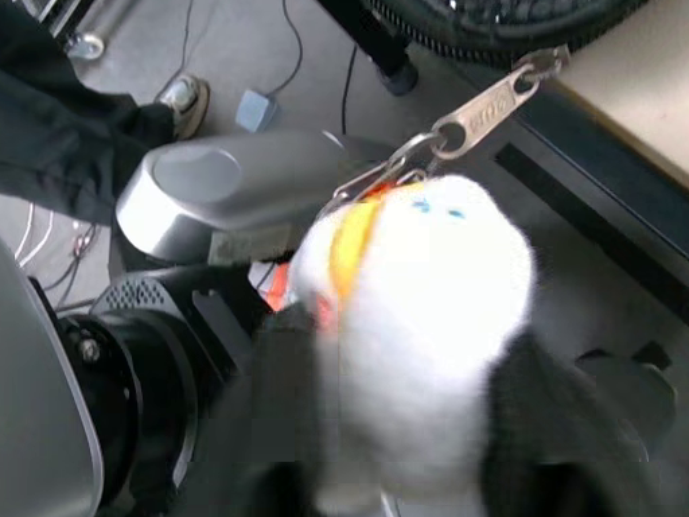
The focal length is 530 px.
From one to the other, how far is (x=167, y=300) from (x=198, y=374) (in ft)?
0.157

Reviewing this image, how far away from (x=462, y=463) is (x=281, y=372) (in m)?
0.028

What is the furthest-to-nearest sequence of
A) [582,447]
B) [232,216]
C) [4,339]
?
[232,216] > [4,339] > [582,447]

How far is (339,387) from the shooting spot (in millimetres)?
78

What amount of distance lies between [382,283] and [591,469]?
3.5 centimetres

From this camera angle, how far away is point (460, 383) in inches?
2.89

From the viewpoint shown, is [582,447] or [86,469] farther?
[86,469]

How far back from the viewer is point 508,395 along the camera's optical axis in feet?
0.220

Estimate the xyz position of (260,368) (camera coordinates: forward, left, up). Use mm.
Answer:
(74, 12, -16)

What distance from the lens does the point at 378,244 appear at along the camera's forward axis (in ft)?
0.258

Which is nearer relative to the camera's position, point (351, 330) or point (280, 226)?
point (351, 330)

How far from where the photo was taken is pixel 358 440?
3.06 inches

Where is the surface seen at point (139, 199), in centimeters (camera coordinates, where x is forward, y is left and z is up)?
(32.4, 12.7, 3.6)

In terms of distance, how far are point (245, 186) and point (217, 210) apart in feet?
0.087

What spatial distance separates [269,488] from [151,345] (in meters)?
0.183

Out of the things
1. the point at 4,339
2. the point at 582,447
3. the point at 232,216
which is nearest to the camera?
the point at 582,447

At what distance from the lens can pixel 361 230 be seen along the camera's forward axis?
0.081 m

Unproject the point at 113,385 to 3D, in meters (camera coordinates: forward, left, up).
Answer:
(0.201, 0.090, -0.049)

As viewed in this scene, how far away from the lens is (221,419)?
7.0 centimetres

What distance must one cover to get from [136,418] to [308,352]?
153 mm

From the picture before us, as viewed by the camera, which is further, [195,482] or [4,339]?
[4,339]

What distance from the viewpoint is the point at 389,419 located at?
0.075 m

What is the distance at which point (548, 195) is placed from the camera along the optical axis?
91.8 cm
